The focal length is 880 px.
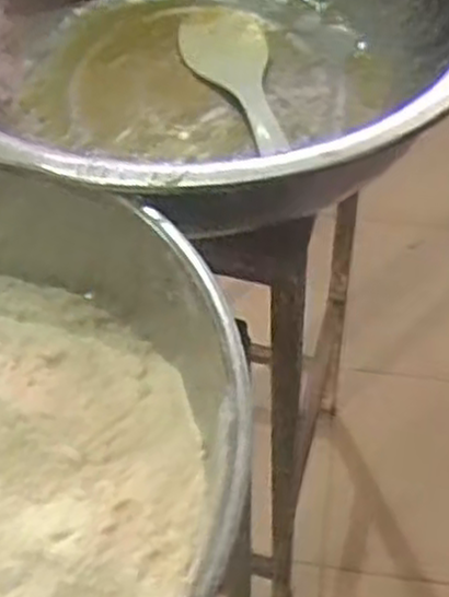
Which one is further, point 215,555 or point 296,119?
point 296,119

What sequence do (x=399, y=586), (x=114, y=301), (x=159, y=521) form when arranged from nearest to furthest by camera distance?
(x=159, y=521) < (x=114, y=301) < (x=399, y=586)

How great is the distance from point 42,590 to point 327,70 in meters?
0.412

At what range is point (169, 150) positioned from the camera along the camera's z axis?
591 millimetres

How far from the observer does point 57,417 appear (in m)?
0.383

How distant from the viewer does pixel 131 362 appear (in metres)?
0.426

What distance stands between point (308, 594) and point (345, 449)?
19.5 centimetres

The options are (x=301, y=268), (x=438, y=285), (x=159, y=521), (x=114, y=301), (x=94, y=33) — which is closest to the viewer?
(x=159, y=521)

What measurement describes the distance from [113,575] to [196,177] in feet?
0.571

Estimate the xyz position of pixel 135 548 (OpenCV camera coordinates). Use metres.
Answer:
(-0.035, 0.098, 0.358)

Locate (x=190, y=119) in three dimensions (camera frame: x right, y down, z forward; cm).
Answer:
(-2.4, -12.4, 60.1)

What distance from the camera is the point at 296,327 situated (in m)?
0.598

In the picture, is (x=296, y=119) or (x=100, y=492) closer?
(x=100, y=492)

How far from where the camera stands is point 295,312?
587 millimetres

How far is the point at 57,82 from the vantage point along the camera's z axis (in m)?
0.608

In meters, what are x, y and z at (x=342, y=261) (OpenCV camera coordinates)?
(0.135, -0.043, 1.006)

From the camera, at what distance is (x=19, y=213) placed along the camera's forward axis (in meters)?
0.456

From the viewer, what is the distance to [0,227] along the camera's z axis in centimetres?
46.5

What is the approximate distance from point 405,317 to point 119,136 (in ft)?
2.876

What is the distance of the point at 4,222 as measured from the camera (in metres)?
0.463

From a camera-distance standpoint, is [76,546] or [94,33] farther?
[94,33]

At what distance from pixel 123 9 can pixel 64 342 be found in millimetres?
336

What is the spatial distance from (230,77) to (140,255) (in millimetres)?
238
